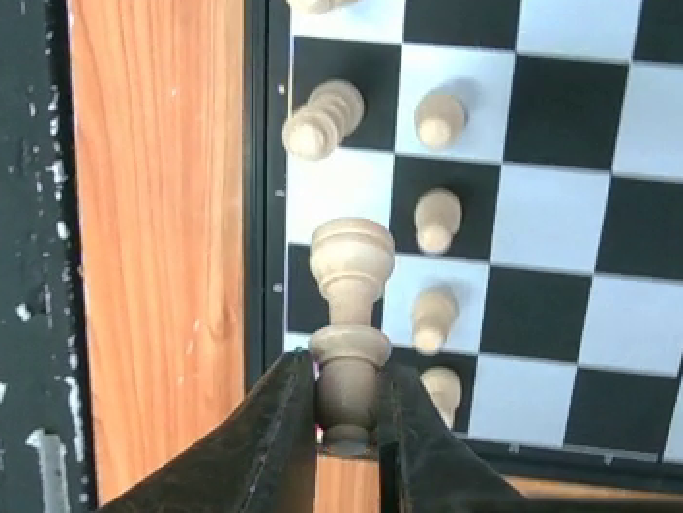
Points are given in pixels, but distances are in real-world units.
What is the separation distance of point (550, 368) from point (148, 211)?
162 mm

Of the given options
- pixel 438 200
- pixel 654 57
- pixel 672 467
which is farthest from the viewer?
pixel 672 467

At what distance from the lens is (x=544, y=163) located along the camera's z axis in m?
0.27

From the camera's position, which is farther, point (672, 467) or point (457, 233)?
point (672, 467)

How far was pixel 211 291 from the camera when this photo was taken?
330 mm

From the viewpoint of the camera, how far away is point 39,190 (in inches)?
12.83

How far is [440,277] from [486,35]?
83mm

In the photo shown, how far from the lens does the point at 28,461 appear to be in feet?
1.24

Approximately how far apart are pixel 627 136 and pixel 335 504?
0.20 metres

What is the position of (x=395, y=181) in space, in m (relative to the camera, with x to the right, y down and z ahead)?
(0.019, -0.025, 0.279)

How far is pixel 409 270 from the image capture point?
29.0 cm

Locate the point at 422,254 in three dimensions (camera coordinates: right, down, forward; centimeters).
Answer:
(2.9, -0.1, 28.7)

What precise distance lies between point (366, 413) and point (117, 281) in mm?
219

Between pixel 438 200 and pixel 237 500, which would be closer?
pixel 237 500

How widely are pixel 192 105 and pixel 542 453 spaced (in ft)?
0.60

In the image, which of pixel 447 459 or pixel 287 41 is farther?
pixel 287 41

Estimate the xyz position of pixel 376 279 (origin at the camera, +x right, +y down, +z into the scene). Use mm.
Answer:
(7, 4, 152)

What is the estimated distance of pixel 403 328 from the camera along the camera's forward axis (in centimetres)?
29.9

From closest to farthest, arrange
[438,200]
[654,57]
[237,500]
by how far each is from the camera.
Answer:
[237,500] < [654,57] < [438,200]

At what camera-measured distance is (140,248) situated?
32.8cm

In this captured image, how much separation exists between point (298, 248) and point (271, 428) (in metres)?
0.19

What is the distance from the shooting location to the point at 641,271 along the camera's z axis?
0.28 m

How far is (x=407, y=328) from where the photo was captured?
0.981 feet
